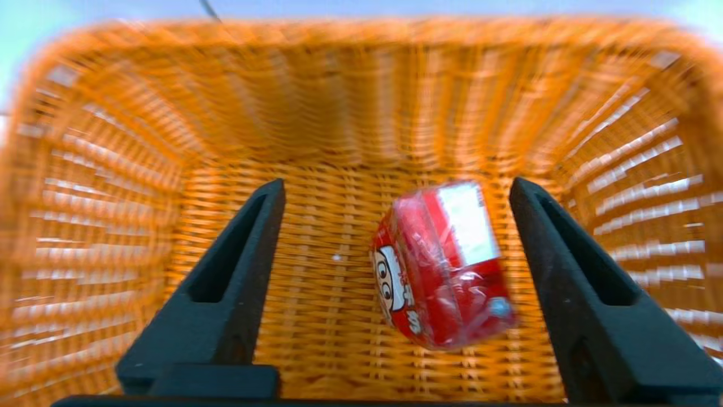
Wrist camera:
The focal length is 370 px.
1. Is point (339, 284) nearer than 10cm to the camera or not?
nope
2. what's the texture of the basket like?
it has a woven, wicker-like texture with slatted gaps along the sides.
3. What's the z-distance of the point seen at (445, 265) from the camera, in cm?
11.8
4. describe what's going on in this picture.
a black two-fingered gripper is reaching down into an orange woven basket. a small, shiny red package with white markings is lying on the bottom between the fingers. nothing else seems to be in the basket.
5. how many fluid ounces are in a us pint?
there are 16 us fluid ounces in a us pint.
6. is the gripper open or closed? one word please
open
